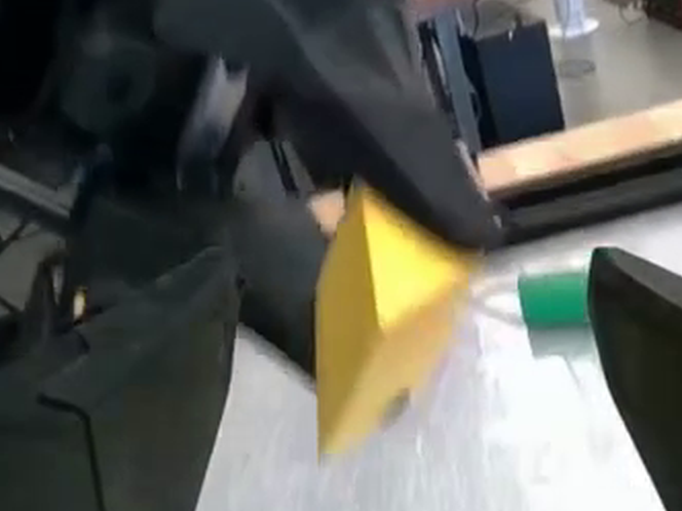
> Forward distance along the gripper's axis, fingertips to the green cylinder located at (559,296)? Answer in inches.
10.3 inches
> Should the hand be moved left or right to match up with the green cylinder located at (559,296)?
right
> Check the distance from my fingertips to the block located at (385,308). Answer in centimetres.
0.7 centimetres
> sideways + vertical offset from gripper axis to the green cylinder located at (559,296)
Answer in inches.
4.6 inches right; 6.4 inches down
